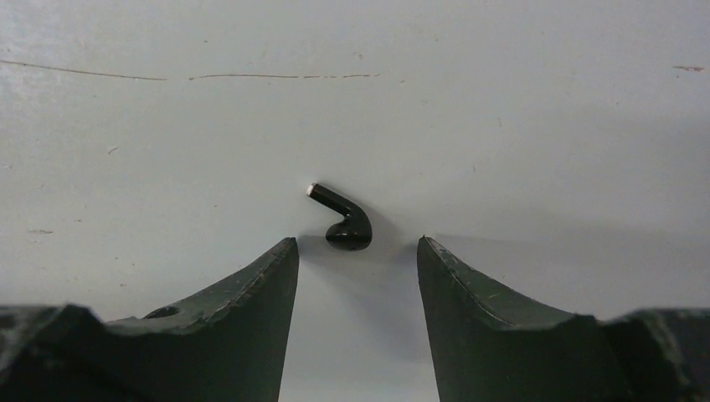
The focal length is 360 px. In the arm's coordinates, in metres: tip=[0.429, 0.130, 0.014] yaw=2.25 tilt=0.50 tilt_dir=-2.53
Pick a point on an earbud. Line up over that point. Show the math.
Earbud: pixel (348, 234)
Where the gripper would land: (356, 243)
Offset right in the image: about -0.004 m
Offset up in the image: about 0.008 m
Image right, in the arm's axes = (cos(yaw), sin(yaw)) = (cos(2.25), sin(2.25)) = (-0.628, 0.778)
Image up, in the arm's axes = (-sin(yaw), cos(yaw)) = (-0.778, -0.628)
Move = offset right * image right + offset up * image up = -0.004 * (-0.628, 0.778) + 0.008 * (-0.778, -0.628) = (-0.004, -0.008) m
Goal = tip + move = (0.429, 0.130) + (-0.004, -0.008) = (0.425, 0.122) m
Length of the move = sqrt((-0.004)^2 + (-0.008)^2) = 0.009 m
Lined up to begin with (within 0.02 m)? 0.009 < 0.02, so yes
